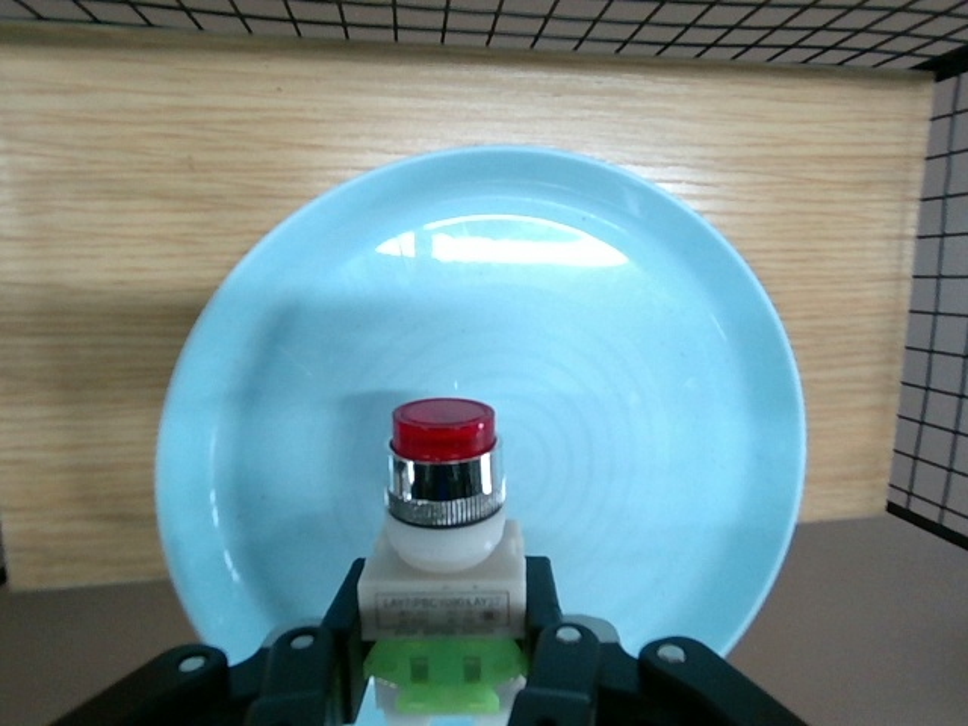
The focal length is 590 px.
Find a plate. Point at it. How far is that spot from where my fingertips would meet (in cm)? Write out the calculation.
Where the fingertips would meet: at (452, 591), depth ~ 16.4 cm
Plate: at (530, 280), depth ~ 17.8 cm
Ahead = object depth - fingertip depth = 17.8 - 16.4 = 1.4 cm
Right of the fingertips ~ 2.3 cm
Down from the fingertips ~ -8.9 cm
Straight-line distance = sqrt(ahead**2 + right**2 + down**2) = sqrt(1.4**2 + 2.3**2 + (-8.9)**2) = 9.3 cm
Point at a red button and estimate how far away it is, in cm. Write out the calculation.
Position in the image: (434, 430)
Edges: (394, 429), (493, 429)
Size in pixels = 493 - 394 = 99 px
True size ~ 2.2 cm
Distance from the camera = focal length * true size / size in pixels = 590 * 2.2 / 99 = 13.1 cm
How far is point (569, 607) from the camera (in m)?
0.200
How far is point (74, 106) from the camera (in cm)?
15.0
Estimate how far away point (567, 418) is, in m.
0.189
